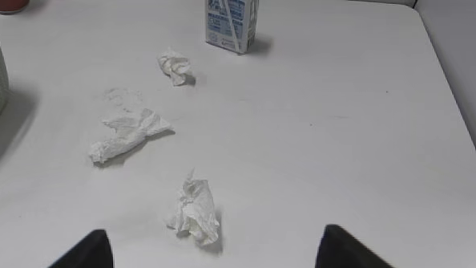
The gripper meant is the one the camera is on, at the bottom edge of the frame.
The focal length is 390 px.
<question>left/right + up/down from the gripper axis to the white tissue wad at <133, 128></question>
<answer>left: 8.3 centimeters, down: 5.1 centimeters</answer>
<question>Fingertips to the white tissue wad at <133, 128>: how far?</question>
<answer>around 31.7 centimeters</answer>
